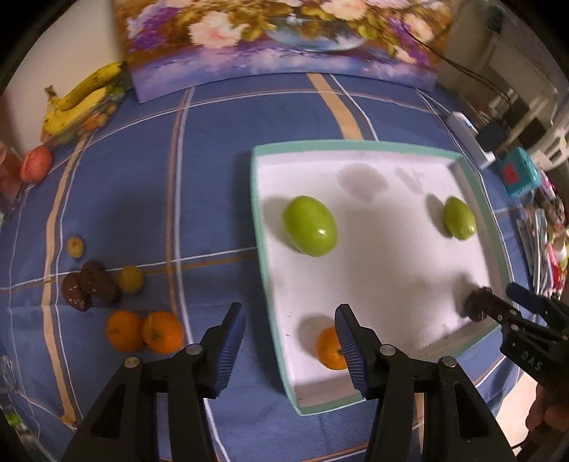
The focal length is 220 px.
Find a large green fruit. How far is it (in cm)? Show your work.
Pixel: (309, 222)
Opposite edges: (295, 198), (326, 253)
Apparent size = sqrt((326 - 295)**2 + (253 - 198)**2) = 63 px
Actual size ~ 5.0 cm
Depth = focal length * actual size / apparent size = 220 * 5.0 / 63 = 17.5 cm
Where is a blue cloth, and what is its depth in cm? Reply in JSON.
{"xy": [153, 191], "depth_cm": 20.0}
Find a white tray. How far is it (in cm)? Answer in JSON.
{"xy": [405, 278], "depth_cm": 19.1}
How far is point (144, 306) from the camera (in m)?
0.168
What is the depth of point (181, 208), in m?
0.197
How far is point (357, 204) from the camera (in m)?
0.209
